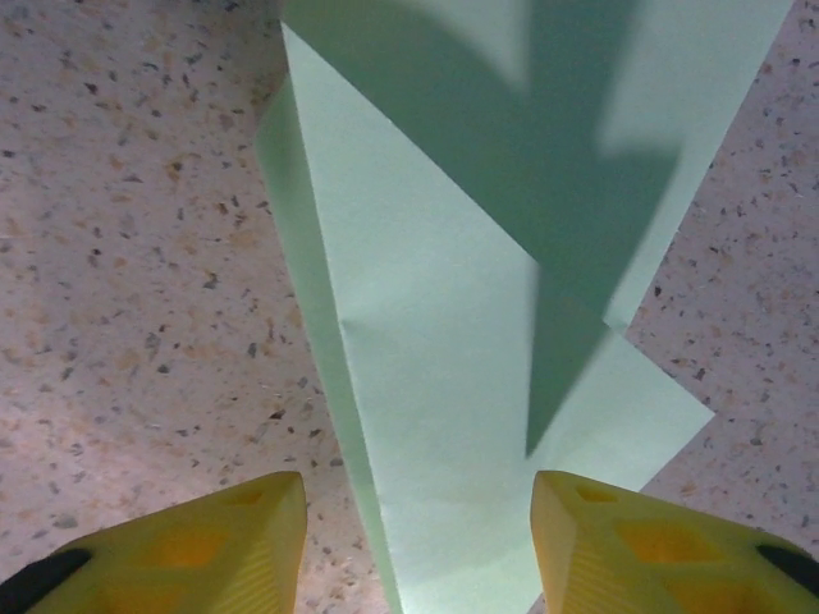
Operator: Is the gripper lined up with the paper at column 561, row 173 to within 0.02 meters? Reply YES or NO.
Robot: NO
Operator: What's the approach-axis offset to the paper at column 561, row 173 from the fingertips, in m?
Robot: The approach depth from the fingertips to the paper at column 561, row 173 is about 0.054 meters.
